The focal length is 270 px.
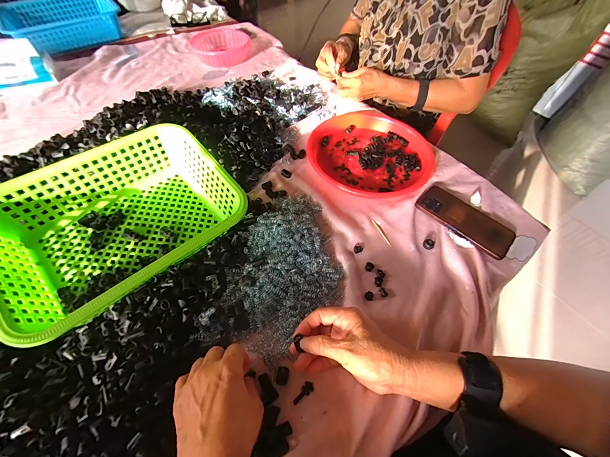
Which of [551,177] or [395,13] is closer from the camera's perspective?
[395,13]

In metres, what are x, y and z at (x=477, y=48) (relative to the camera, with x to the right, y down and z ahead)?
(0.380, -0.396, 0.587)

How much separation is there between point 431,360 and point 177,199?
0.433 meters

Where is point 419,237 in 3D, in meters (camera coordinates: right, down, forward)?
(0.200, 0.015, 0.465)

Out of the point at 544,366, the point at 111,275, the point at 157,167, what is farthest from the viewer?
the point at 157,167

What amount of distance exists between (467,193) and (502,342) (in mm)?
655

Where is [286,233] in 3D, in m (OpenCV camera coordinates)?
(-0.030, 0.007, 0.427)

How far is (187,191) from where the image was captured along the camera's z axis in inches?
18.35

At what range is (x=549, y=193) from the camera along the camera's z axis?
1.338 m

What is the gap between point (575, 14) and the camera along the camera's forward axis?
109.1 cm

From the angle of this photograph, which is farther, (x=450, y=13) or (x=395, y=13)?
(x=395, y=13)

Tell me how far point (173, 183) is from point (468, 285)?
0.510 m

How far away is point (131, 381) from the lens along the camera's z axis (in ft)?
0.959

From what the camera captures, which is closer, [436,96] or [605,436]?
[605,436]

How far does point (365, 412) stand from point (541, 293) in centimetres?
101.1

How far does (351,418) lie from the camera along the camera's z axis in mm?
295

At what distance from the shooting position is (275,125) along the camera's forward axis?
1.960 ft

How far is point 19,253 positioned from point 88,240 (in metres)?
0.074

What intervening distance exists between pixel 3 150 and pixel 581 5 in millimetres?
1994

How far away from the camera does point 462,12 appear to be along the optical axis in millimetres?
567

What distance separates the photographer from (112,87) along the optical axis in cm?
69.9

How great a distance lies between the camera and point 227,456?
0.215m

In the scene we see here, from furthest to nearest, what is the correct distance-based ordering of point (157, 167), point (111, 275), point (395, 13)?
point (395, 13), point (157, 167), point (111, 275)
